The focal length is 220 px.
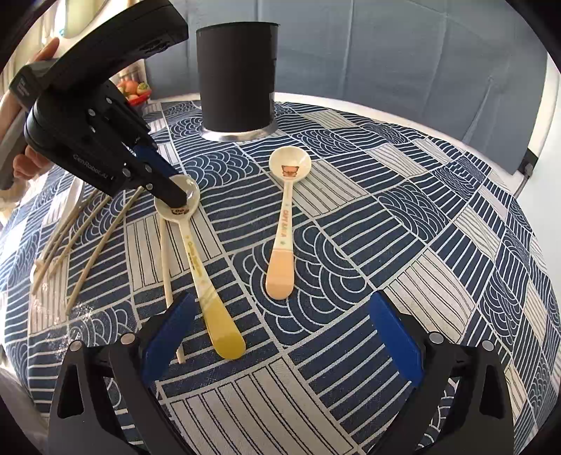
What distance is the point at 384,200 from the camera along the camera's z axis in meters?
0.20

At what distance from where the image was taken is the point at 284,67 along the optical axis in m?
0.39

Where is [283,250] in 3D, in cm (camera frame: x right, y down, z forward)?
(0.3, 1.1, 14.1)

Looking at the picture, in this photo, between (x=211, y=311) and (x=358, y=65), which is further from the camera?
(x=358, y=65)

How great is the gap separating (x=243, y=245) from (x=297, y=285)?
0.05 meters

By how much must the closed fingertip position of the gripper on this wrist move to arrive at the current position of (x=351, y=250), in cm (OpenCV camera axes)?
(5.2, -2.4, 2.6)

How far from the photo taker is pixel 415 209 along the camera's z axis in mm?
193

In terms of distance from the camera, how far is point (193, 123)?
0.31m

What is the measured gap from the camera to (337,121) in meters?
0.33

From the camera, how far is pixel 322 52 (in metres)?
0.34

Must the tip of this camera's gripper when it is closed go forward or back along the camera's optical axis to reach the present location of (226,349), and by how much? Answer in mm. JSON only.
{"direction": "back", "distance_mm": 26}

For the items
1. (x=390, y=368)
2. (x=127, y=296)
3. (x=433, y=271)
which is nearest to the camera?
(x=390, y=368)

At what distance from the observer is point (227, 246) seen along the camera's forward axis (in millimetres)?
152

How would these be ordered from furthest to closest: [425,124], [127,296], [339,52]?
[425,124]
[339,52]
[127,296]

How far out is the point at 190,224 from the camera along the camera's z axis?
0.16 metres

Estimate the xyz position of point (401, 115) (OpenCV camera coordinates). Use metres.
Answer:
(0.289, -0.280, 0.396)

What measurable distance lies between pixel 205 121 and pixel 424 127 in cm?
47.5

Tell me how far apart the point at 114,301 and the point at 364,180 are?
10.14 inches

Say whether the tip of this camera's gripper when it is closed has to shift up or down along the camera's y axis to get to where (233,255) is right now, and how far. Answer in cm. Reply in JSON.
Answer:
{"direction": "up", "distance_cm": 2.1}

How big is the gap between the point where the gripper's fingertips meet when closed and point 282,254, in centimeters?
2.4

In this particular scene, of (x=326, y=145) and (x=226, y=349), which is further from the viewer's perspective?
(x=326, y=145)

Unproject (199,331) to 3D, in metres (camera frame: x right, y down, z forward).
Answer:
(-0.047, 0.058, 0.111)

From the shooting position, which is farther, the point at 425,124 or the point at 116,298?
the point at 425,124

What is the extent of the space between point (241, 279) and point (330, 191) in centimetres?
12.0

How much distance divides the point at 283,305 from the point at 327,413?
0.07 meters

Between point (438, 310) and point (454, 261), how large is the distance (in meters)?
0.06

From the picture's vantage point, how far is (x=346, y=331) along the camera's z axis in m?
0.12
